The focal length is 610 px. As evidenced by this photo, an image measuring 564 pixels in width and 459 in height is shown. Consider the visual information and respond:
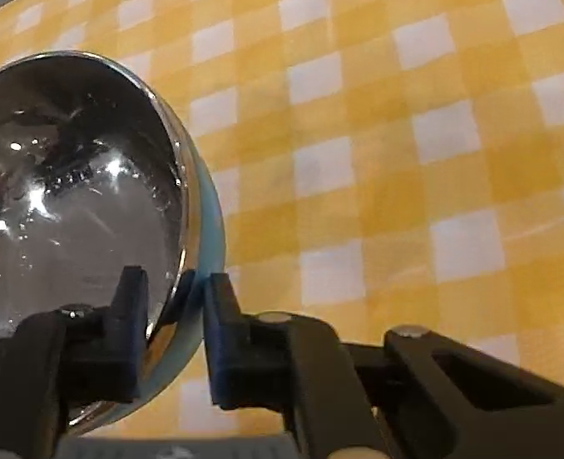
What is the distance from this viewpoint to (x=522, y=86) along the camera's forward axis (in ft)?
0.922

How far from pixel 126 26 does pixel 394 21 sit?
0.201m

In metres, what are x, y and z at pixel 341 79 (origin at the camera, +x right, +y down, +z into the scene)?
(0.033, -0.079, 0.327)

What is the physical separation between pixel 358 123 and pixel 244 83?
0.079 meters

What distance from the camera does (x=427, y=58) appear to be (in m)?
0.309

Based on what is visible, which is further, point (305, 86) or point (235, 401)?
point (305, 86)

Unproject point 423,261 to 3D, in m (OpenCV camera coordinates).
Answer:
(0.063, 0.015, 0.273)

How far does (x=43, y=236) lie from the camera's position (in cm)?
18.6

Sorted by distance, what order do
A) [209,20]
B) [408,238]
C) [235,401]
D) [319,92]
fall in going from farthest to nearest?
[209,20]
[319,92]
[408,238]
[235,401]

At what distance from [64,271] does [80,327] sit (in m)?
0.091

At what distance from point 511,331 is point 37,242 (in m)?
0.186

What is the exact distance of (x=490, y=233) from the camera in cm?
26.4

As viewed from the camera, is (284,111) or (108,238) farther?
(284,111)

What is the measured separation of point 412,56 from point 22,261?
8.69 inches

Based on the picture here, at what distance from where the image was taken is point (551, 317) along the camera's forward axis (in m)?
0.240

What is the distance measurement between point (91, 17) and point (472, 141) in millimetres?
313

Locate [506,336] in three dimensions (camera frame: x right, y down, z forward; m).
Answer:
(0.093, 0.046, 0.246)

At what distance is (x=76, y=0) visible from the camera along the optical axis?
18.38 inches

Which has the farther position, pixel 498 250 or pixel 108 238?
pixel 498 250

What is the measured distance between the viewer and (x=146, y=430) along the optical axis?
29.1 cm

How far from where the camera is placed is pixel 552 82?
0.900ft

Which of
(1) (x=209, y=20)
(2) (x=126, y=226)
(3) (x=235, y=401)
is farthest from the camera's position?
(1) (x=209, y=20)

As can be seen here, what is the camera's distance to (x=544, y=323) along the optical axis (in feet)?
0.789
